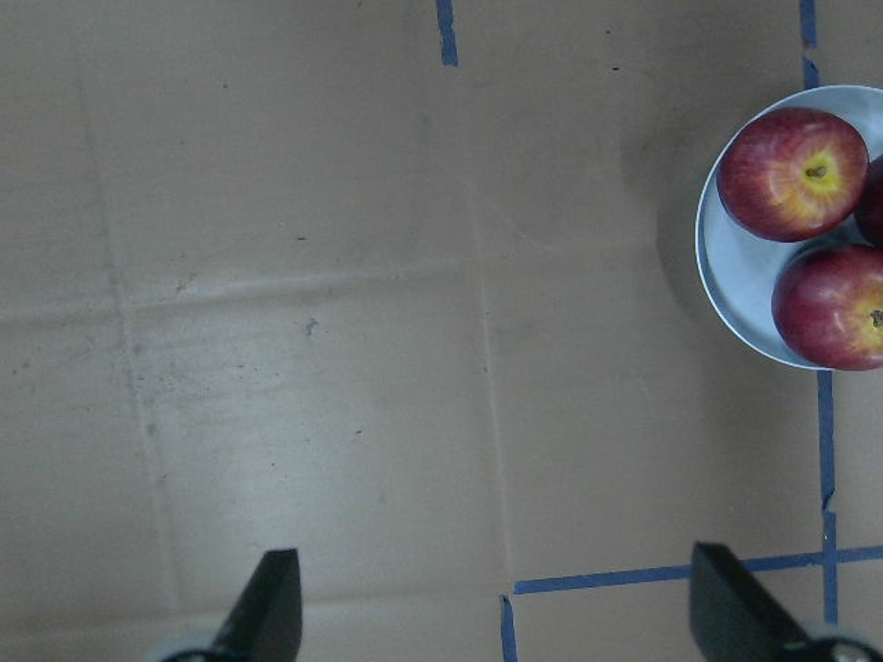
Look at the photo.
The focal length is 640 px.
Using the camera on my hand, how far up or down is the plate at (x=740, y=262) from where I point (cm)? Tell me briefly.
That's 7.7 cm up, gripper frame.
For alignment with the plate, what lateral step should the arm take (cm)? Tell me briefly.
Probably 18.6 cm right.
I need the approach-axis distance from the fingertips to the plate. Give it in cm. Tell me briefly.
Close to 28.4 cm.
